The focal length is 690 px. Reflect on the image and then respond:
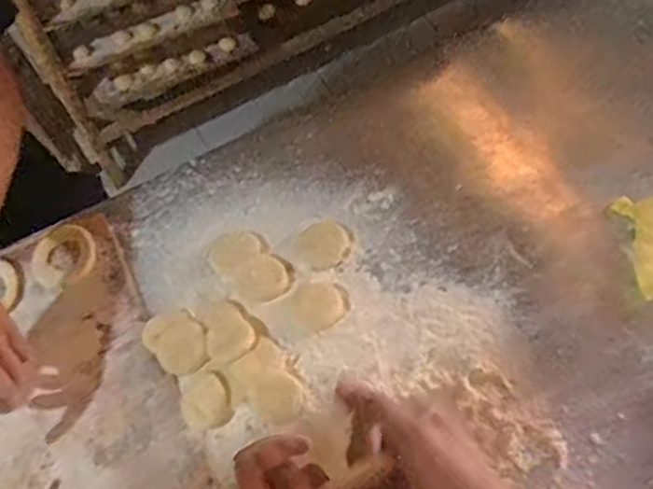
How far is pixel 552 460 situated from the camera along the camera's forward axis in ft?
2.038

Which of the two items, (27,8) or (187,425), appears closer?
(187,425)

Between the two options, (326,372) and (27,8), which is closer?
(326,372)

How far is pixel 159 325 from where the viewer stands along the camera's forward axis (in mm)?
702

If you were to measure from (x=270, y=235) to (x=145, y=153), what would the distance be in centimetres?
120.0

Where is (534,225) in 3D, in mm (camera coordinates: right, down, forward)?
(220, -20, 734)

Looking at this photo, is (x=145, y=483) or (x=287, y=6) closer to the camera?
(x=145, y=483)

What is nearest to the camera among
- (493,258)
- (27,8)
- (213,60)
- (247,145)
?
(493,258)

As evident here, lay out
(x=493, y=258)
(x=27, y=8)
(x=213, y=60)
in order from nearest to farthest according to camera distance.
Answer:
(x=493, y=258)
(x=27, y=8)
(x=213, y=60)

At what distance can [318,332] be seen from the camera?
686 mm

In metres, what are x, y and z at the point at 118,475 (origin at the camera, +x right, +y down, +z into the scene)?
(-0.191, 0.213, 0.639)

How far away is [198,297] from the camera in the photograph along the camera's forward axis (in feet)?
2.352

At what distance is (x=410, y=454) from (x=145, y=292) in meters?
0.397

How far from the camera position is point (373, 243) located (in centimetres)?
74.4

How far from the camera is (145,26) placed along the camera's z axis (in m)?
1.597

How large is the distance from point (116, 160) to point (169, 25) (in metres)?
0.404

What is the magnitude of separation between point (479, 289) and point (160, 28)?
1186 mm

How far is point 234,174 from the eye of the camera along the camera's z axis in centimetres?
79.8

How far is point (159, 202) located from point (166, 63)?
0.991 m

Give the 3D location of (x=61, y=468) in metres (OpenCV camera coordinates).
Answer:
(-0.247, 0.208, 0.645)

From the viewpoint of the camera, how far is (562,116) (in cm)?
82.0

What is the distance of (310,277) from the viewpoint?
2.357ft

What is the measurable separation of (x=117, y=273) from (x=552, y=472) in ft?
1.563
